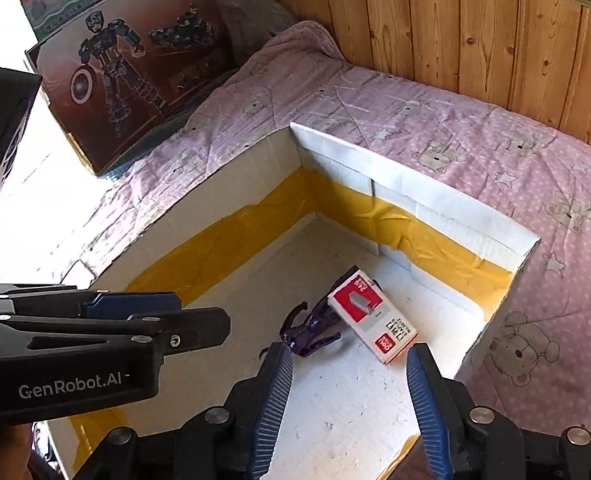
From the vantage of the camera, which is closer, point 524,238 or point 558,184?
point 524,238

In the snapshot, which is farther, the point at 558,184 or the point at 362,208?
the point at 558,184

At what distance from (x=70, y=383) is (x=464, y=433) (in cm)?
10.2

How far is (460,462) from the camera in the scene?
57 mm

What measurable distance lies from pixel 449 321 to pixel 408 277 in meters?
0.057

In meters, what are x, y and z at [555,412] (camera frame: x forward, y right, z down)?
(0.177, 0.197, 0.134)

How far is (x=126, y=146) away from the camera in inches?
25.61

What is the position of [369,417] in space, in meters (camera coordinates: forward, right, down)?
(0.225, 0.053, 0.134)

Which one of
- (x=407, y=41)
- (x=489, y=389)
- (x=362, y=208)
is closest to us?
(x=489, y=389)

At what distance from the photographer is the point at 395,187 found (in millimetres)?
225

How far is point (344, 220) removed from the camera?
320 mm

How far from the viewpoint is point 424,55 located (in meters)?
0.483

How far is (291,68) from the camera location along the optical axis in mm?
606

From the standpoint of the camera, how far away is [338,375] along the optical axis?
0.834 ft

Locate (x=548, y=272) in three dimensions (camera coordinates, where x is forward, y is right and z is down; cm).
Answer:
(25.3, 23.7, 2.8)

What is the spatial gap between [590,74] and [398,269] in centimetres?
38.8

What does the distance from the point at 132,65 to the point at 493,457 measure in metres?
0.783

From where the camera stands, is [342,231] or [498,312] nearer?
[498,312]

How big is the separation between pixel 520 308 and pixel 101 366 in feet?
0.986

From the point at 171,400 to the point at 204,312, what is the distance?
0.185 meters

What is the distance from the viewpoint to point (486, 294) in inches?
8.67

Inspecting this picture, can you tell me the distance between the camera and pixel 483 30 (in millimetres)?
370

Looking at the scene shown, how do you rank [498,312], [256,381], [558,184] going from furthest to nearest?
[558,184] > [498,312] > [256,381]
